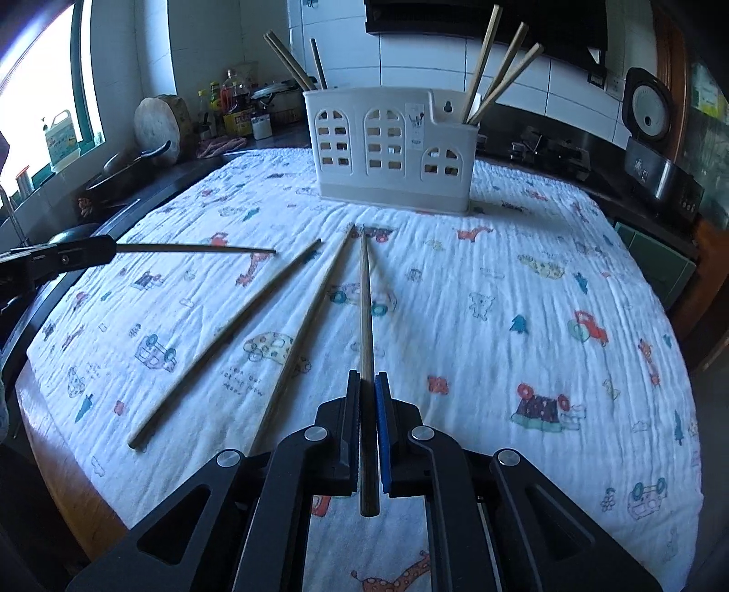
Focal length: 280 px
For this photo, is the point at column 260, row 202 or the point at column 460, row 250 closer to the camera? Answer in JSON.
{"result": "point at column 460, row 250"}
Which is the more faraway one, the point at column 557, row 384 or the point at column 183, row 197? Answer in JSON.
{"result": "point at column 183, row 197"}
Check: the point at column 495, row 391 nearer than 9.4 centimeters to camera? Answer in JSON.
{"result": false}
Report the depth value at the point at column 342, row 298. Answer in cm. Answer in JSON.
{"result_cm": 20.8}
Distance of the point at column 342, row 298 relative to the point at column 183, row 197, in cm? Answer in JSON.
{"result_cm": 44.7}
